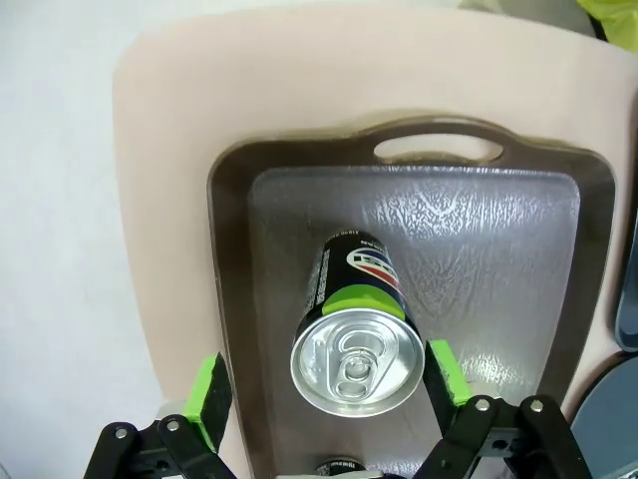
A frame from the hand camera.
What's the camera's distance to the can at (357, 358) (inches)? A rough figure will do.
Approximately 5 in
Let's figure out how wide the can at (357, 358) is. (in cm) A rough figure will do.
Approximately 5 cm
